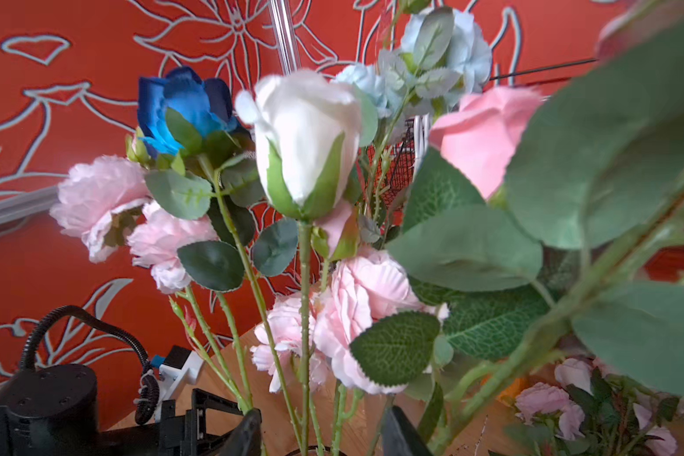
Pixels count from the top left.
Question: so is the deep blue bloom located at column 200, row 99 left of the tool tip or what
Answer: Yes.

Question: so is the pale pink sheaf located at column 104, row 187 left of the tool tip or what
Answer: Yes.

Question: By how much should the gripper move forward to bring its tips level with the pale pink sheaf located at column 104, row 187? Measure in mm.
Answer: Roughly 133 mm.

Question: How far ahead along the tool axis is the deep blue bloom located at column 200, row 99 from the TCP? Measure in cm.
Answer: About 12.8 cm.

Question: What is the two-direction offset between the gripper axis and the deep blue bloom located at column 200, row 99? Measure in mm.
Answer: Left by 68 mm / up by 85 mm.

